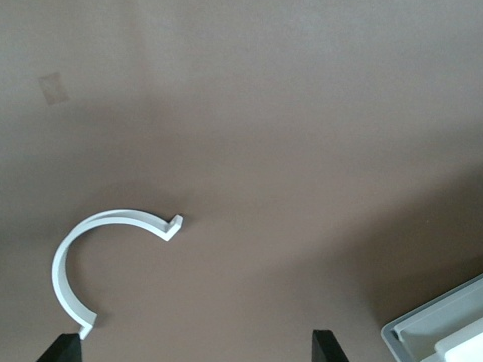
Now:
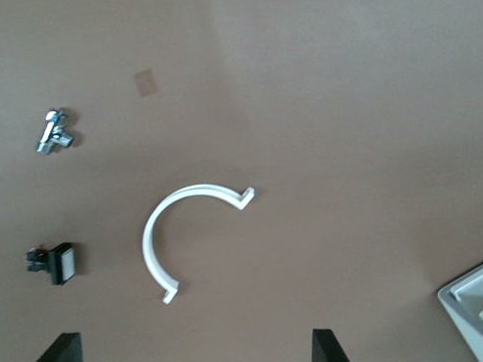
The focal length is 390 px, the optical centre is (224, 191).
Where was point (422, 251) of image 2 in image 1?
[367, 287]
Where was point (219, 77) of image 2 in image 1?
[143, 87]
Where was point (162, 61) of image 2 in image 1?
[73, 64]
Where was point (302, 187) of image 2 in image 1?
[239, 215]
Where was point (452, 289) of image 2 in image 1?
[395, 327]
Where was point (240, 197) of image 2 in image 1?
[166, 225]
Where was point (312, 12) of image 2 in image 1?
[256, 17]
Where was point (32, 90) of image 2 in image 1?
out of view
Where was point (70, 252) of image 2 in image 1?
out of view
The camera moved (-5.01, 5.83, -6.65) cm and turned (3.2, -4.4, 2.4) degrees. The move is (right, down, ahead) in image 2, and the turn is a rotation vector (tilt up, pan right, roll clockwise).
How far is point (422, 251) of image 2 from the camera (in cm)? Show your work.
Same point in image 1: (367, 287)
Lens distortion: small
Corrected for the turn = (367, 287) rotated by (-3.2, 4.4, -2.4) degrees = (409, 307)
Shift in y = 307 - 251 = 56 px
Pixels from centre = 307 - 191 = 116 px
Depth = (focal length × move down - pixels from centre × move ahead) / shift = (390 × 5.83 - 116 × (-6.65)) / 56 = (2273.7 - (-771.4)) / 56 = 3045.1 / 56 = 54.4 cm
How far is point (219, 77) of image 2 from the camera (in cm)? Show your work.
Same point in image 1: (143, 87)
Lens distortion: small
Corrected for the turn = (143, 87) rotated by (-3.2, 4.4, -2.4) degrees = (171, 114)
Shift in x = 171 - 219 = -48 px
Pixels from centre = 171 - 224 = -53 px
Depth = (focal length × move right - pixels from centre × move ahead) / shift = (390 × (-5.01) - (-53) × (-6.65)) / (-48) = (-1953.9 - 352.45) / (-48) = -2306.35 / (-48) = 48.0 cm
